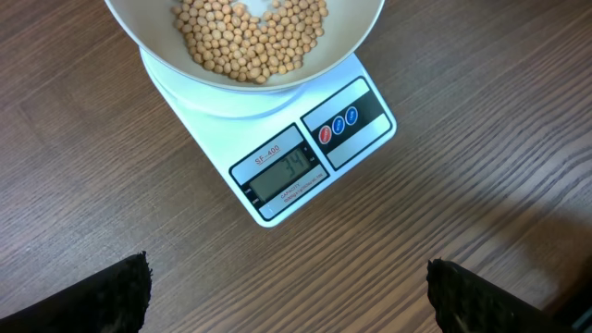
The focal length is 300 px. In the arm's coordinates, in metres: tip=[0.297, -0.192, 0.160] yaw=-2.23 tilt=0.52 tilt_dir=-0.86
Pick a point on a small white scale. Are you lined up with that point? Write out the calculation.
Small white scale: pixel (282, 151)
Spot straight below the gripper: (273, 216)
Gap right in the picture ≈ 0.007 m
Gap up in the picture ≈ 0.055 m
Picture right, in the arm's axes = (cos(yaw), sin(yaw)) = (cos(-2.23), sin(-2.23)) = (-0.612, -0.790)
Picture up, in the arm's axes = (-sin(yaw), cos(yaw)) = (0.790, -0.612)
Move = gap right × picture right + gap up × picture up = 0.007 × (-0.612, -0.790) + 0.055 × (0.790, -0.612) = (0.039, -0.039) m
Target = tip + move = (0.297, -0.192) + (0.039, -0.039) = (0.336, -0.231) m
Distance to move = √(0.039² + (-0.039)²) = 0.055 m
Lined up (within 0.02 m)? 0.055 ≥ 0.02, so no
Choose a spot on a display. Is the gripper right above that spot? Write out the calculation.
Display: pixel (292, 166)
Spot straight below the gripper: (273, 216)
Gap right in the picture ≈ 0.015 m
Gap up in the picture ≈ 0.042 m
Picture right, in the arm's axes = (cos(yaw), sin(yaw)) = (cos(-2.23), sin(-2.23)) = (-0.612, -0.790)
Picture up, in the arm's axes = (-sin(yaw), cos(yaw)) = (0.790, -0.612)
Move = gap right × picture right + gap up × picture up = 0.015 × (-0.612, -0.790) + 0.042 × (0.790, -0.612) = (0.024, -0.038) m
Target = tip + move = (0.297, -0.192) + (0.024, -0.038) = (0.321, -0.230) m
Distance to move = √(0.024² + (-0.038)²) = 0.045 m
Lined up (within 0.02 m)? 0.045 ≥ 0.02, so no
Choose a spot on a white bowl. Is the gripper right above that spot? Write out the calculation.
White bowl: pixel (144, 17)
Spot straight below the gripper: (273, 216)
Gap right in the picture ≈ -0.086 m
Gap up in the picture ≈ 0.133 m
Picture right, in the arm's axes = (cos(yaw), sin(yaw)) = (cos(-2.23), sin(-2.23)) = (-0.612, -0.790)
Picture up, in the arm's axes = (-sin(yaw), cos(yaw)) = (0.790, -0.612)
Move = gap right × picture right + gap up × picture up = -0.086 × (-0.612, -0.790) + 0.133 × (0.790, -0.612) = (0.158, -0.013) m
Target = tip + move = (0.297, -0.192) + (0.158, -0.013) = (0.455, -0.205) m
Distance to move = √(0.158² + (-0.013)²) = 0.159 m
Lined up (within 0.02 m)? 0.159 ≥ 0.02, so no
